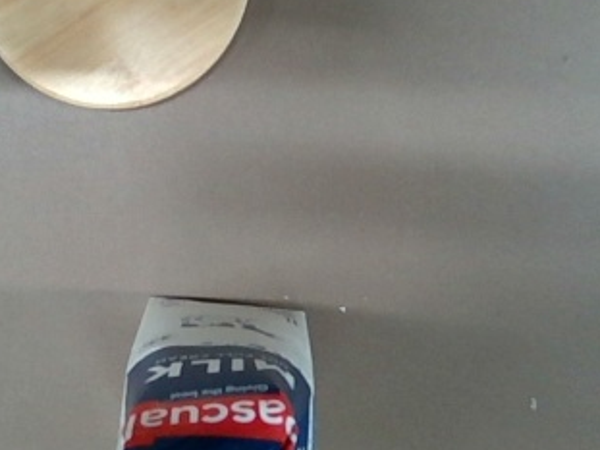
1. What's the depth of the spot at pixel 355,85 in this frame?
(A) 68.6 cm (B) 34.5 cm
B
2. Calculate the distance from the spot at pixel 0,176 to the spot at pixel 2,16.
(A) 4.5 cm (B) 12.0 cm (C) 19.7 cm (D) 7.3 cm
D
3. Using depth, how far is the spot at pixel 355,85 from the spot at pixel 355,35?
2.2 cm
4. From the camera, how far is the spot at pixel 0,176?
(A) 20.9 cm (B) 33.9 cm (C) 55.0 cm (D) 89.3 cm
B
5. 16 cm — is the spot at pixel 2,16 closer than that to the camera?
(A) No (B) Yes
A
6. Please determine how far apart the spot at pixel 386,230 and the spot at pixel 172,253 are.
(A) 19.8 cm (B) 10.1 cm (C) 76.4 cm (D) 38.9 cm
B
7. Depth reading at the spot at pixel 172,253?
(A) 35.0 cm (B) 68.4 cm (C) 133.6 cm
A
